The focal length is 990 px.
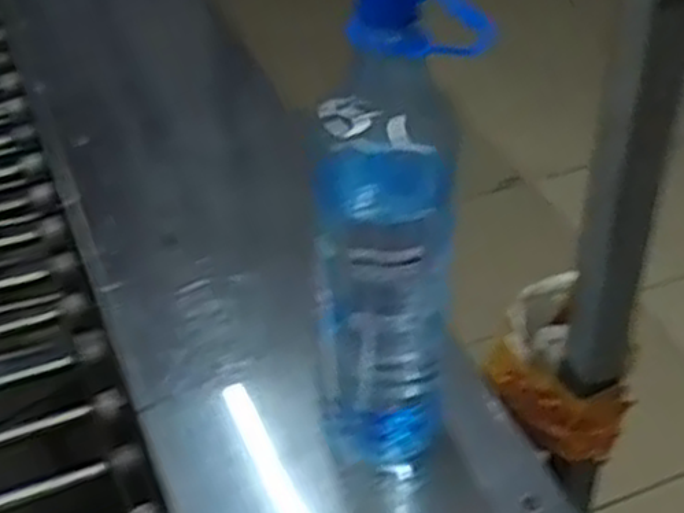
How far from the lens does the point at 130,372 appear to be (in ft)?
2.36

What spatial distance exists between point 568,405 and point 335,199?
23.3 cm

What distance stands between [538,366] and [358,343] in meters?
0.15

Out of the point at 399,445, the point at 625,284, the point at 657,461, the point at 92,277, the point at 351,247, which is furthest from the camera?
the point at 657,461

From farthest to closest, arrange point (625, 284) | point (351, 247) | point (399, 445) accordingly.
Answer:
1. point (399, 445)
2. point (625, 284)
3. point (351, 247)

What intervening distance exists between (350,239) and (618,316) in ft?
0.63

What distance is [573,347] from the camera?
638 mm

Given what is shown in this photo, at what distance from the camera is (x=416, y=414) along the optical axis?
0.66m

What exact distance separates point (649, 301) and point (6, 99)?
44.68 inches

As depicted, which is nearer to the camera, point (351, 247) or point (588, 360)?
point (351, 247)

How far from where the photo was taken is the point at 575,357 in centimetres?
64.2

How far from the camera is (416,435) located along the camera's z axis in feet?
2.16

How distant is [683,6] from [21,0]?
0.89 metres

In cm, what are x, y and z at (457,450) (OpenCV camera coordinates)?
(7.6, 12.8, 64.4)

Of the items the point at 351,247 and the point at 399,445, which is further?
the point at 399,445

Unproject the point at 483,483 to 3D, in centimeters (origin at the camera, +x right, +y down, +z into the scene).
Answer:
(9.0, 14.5, 62.4)

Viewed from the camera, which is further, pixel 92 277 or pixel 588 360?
pixel 92 277

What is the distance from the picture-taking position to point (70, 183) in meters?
0.89

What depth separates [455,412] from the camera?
641 millimetres

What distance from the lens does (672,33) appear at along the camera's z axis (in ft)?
1.59

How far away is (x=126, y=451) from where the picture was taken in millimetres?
694

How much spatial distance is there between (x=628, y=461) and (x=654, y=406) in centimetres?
11.0

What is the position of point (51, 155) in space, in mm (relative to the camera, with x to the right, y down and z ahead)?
(-268, -93, 935)
